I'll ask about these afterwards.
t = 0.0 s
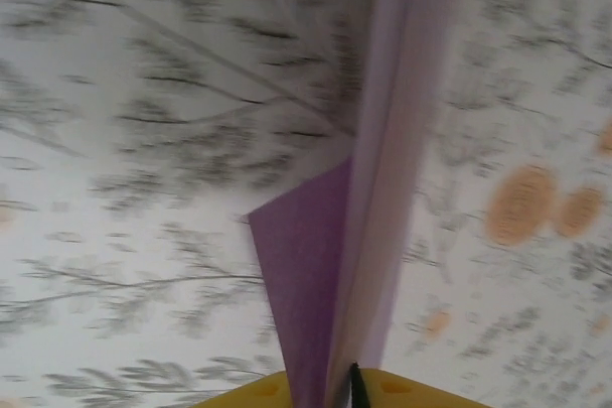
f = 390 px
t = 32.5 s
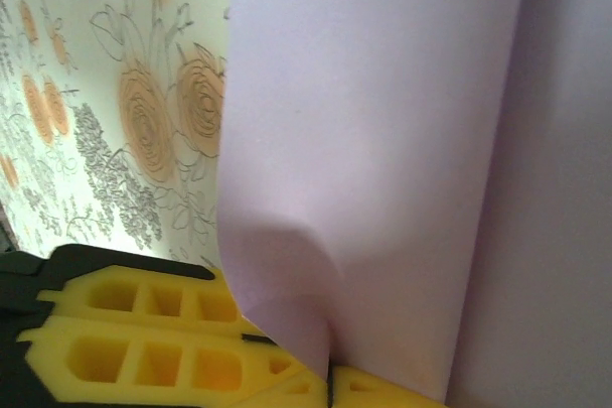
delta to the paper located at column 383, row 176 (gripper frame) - Right: 0.007 meters, up: 0.055 meters and back: 0.012 meters
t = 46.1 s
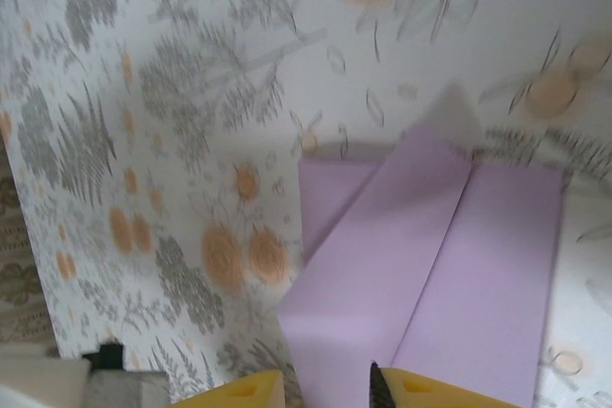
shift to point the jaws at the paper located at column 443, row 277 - Right: 0.040 meters and up: 0.002 meters
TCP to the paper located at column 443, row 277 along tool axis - 0.047 meters
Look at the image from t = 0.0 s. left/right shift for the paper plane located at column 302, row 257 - Left: 0.009 meters
